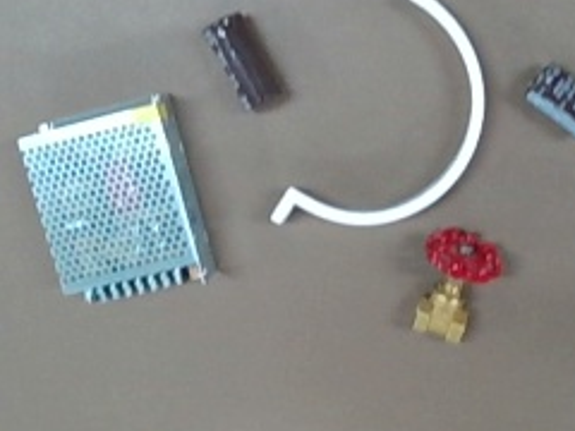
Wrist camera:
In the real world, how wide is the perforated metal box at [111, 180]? 0.105 m or so.
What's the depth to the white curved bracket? I'd estimate 0.623 m.
